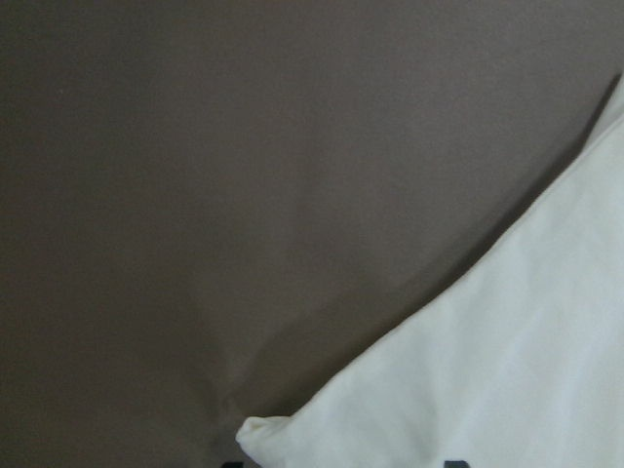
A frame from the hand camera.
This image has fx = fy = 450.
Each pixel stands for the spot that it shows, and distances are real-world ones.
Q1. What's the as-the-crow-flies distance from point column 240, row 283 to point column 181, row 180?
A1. about 4.5 centimetres

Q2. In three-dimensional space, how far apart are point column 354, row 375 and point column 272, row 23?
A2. about 14.2 centimetres

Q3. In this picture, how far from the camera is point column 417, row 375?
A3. about 18.2 centimetres

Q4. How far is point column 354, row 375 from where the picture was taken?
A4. about 17.7 centimetres

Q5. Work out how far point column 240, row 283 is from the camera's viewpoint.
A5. about 17.4 centimetres

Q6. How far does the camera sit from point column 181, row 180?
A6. about 17.1 centimetres

